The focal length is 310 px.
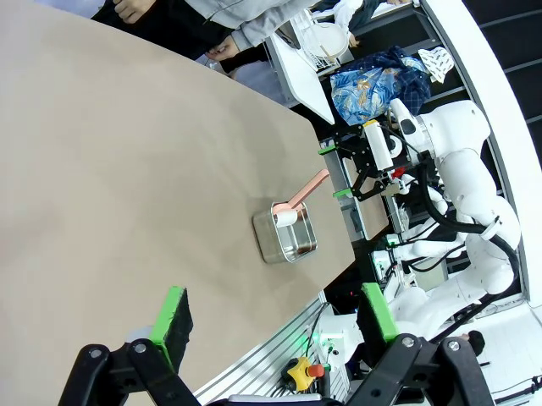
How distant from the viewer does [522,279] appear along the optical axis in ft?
11.076

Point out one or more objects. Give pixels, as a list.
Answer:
- pan [285,236]

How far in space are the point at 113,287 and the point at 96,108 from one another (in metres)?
0.242

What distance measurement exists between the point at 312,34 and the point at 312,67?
0.687 ft

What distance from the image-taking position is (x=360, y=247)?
6.651ft

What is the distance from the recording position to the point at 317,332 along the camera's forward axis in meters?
1.004

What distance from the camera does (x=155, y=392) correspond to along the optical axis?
0.078 meters

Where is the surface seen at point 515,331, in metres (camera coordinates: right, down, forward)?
(3.266, 1.660, 2.907)

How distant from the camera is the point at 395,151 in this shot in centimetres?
49.7

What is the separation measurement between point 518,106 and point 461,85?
0.943 metres

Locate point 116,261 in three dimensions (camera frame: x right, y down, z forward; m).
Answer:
(-0.186, 0.066, 0.336)

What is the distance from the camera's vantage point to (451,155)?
1.624ft

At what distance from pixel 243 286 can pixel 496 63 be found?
15.708ft

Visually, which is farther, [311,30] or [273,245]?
[311,30]

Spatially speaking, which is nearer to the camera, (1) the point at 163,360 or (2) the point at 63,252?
(1) the point at 163,360

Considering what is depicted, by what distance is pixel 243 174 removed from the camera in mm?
651

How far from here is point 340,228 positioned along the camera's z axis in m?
1.118

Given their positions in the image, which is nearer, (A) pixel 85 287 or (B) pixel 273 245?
(A) pixel 85 287
